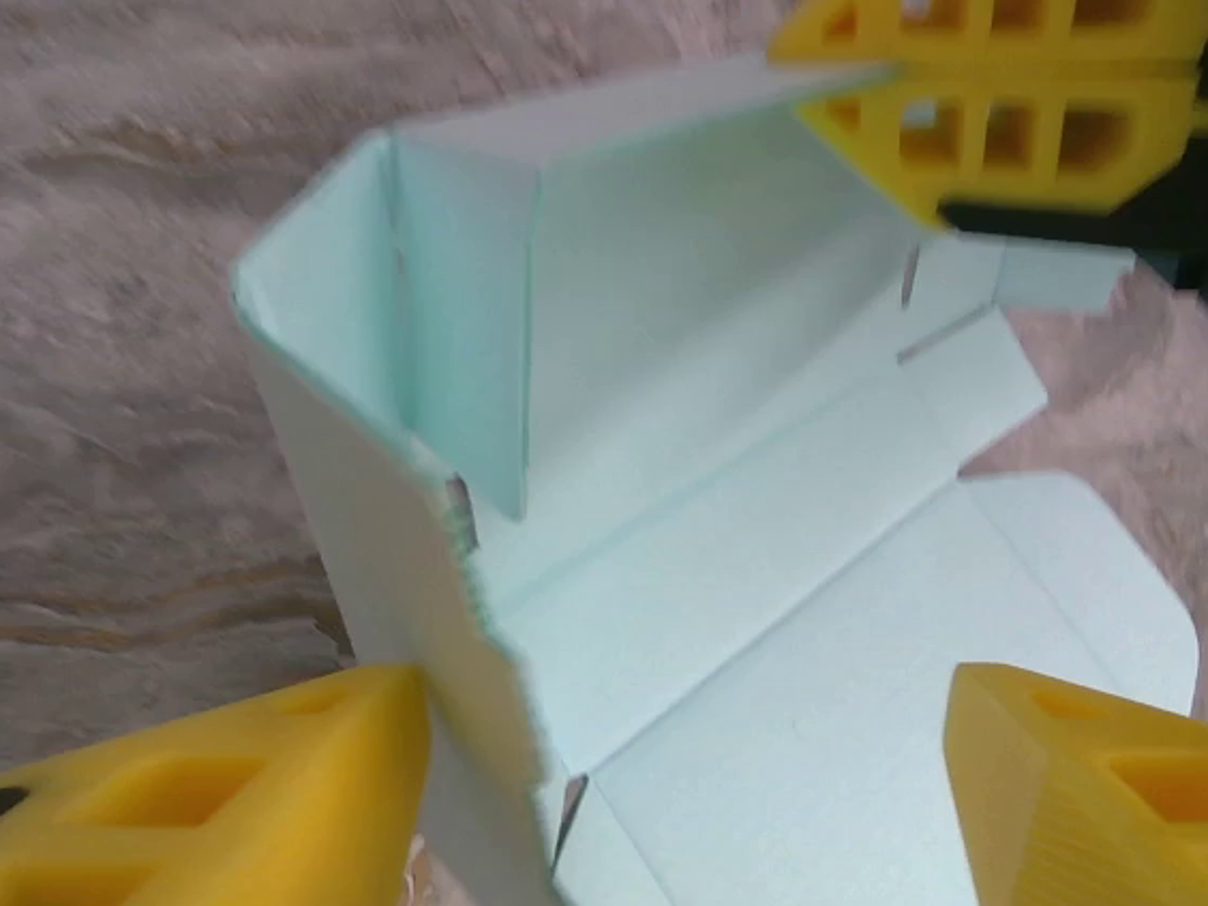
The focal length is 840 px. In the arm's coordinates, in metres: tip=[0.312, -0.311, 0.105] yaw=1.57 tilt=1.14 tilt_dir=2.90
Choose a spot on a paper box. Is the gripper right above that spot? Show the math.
Paper box: at (632, 395)
Spot straight below the gripper: (475, 832)
Offset right in the image ≈ 0.015 m
Offset up in the image ≈ 0.085 m
Image right, in the arm's axes = (cos(yaw), sin(yaw)) = (cos(1.57), sin(1.57)) = (0.001, 1.000)
Image up, in the arm's axes = (-sin(yaw), cos(yaw)) = (-1.000, 0.001)
Move = offset right × image right + offset up × image up = 0.015 × (0.001, 1.000) + 0.085 × (-1.000, 0.001) = (-0.085, 0.015) m
Target = tip + move = (0.312, -0.311) + (-0.085, 0.015) = (0.227, -0.296) m
Distance to move = √((-0.085)² + 0.015²) = 0.086 m
Lined up (within 0.02 m)? 0.086 ≥ 0.02, so no
